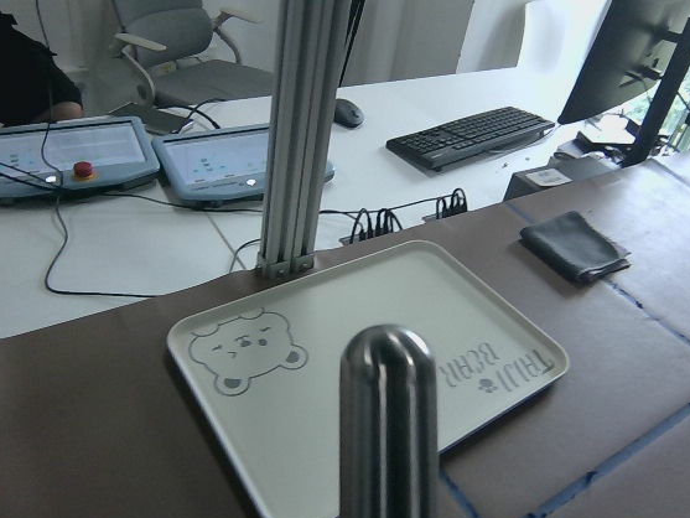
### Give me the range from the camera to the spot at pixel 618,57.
Somewhere near 1112mm.

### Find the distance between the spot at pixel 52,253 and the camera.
830mm or so.

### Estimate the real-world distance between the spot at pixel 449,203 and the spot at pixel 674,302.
Somewhere around 391mm.

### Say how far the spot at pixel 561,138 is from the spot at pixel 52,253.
Around 1156mm.

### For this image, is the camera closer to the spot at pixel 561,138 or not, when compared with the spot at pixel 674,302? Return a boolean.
false

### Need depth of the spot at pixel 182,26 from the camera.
Its depth is about 2222mm.

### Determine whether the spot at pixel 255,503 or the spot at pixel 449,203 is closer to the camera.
The spot at pixel 255,503 is the nearer one.

